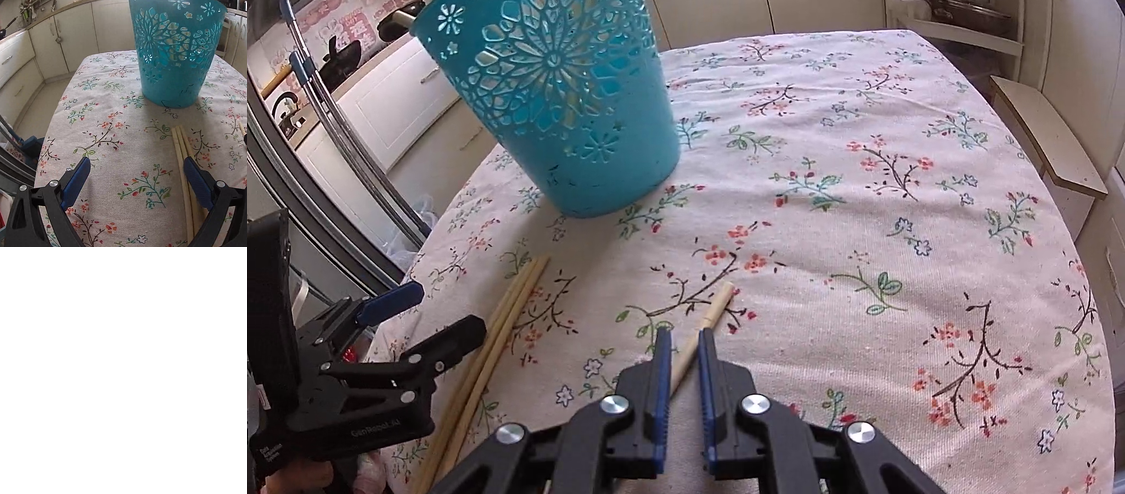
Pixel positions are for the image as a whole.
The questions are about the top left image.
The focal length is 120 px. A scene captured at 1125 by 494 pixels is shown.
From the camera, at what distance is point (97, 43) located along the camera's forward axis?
92.8 cm

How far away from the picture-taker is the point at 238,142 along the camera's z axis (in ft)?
0.38

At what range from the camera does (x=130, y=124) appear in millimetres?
160

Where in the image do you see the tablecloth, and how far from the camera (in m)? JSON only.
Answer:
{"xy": [105, 113], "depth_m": 0.177}

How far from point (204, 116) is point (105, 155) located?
148 millimetres

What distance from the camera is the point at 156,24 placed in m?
0.09

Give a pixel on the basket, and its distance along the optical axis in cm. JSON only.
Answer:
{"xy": [175, 60], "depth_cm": 11.2}

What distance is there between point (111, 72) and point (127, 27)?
2.910ft

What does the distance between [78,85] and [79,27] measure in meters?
0.98

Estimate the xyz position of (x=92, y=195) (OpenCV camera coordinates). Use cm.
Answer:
(-3.3, 7.1, 10.6)

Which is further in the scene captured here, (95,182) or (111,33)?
(111,33)

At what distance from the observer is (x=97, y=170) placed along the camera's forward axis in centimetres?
12.4

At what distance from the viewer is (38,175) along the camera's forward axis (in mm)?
120

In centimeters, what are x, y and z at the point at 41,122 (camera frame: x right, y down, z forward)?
(-66.5, -1.0, 83.4)

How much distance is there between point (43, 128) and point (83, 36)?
0.84 meters

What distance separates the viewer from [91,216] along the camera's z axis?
0.09 metres

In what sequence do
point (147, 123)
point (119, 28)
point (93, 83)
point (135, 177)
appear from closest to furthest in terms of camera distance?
point (135, 177), point (147, 123), point (93, 83), point (119, 28)

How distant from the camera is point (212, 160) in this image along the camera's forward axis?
0.362 feet

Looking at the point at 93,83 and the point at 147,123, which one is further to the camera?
the point at 93,83
